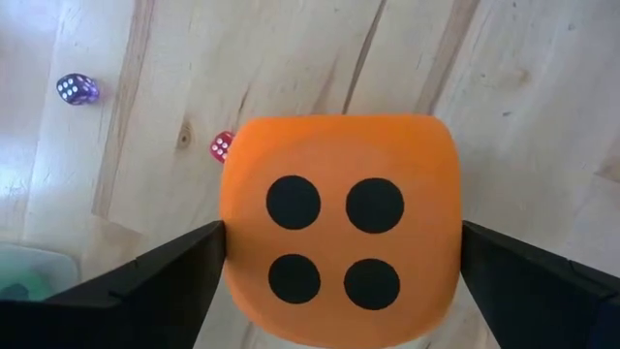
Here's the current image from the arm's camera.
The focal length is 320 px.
**Question:** For alignment with the tiny purple die seen at (76, 86), how much vertical motion in the tool frame does the gripper need?
**Answer:** 4.4 cm up

**Question:** How far is the fingertip position from the orange die seen at (341, 202)?
**Answer:** 1.5 cm

**Question:** Relative to my gripper, is the tiny purple die seen at (76, 86) on the left or the right?
**Answer:** Left

**Question:** if the hand moves 10 cm straight ahead, does it still fall short of the tiny purple die seen at (76, 86)
**Answer:** No

